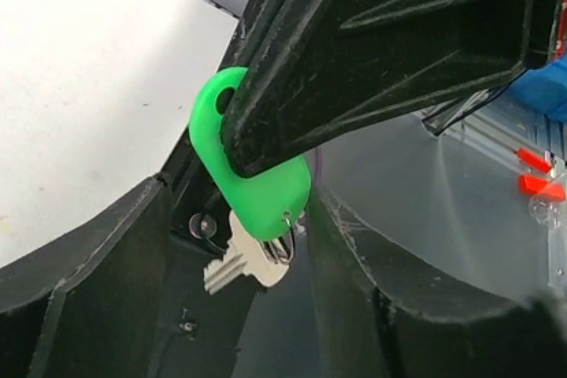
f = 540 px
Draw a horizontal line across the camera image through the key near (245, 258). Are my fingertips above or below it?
The fingertips appear above the key near (245, 258) in the camera image.
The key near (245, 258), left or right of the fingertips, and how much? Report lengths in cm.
Probably 0.3 centimeters right.
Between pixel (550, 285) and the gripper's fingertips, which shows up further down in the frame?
Pixel (550, 285) is further down in the frame.
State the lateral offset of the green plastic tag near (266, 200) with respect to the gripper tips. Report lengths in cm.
Estimate: 0.8 centimeters right.
